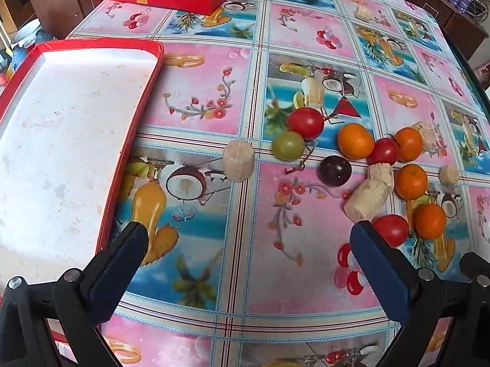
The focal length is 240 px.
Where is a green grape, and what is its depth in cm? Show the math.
Location: (287, 146)
Opposite edges: (276, 157), (300, 134)
Size in pixels = sqrt((300 - 276)^2 + (157 - 134)^2) = 33 px
True size ≈ 2.7 cm
Depth = focal length * true size / size in pixels = 240 * 2.7 / 33 = 19.6 cm
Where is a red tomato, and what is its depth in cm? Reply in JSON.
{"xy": [391, 227], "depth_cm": 16.3}
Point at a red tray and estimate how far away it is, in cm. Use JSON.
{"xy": [194, 4], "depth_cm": 29.8}
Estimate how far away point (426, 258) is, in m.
0.173
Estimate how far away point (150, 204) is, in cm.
17.9
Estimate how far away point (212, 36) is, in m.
0.284
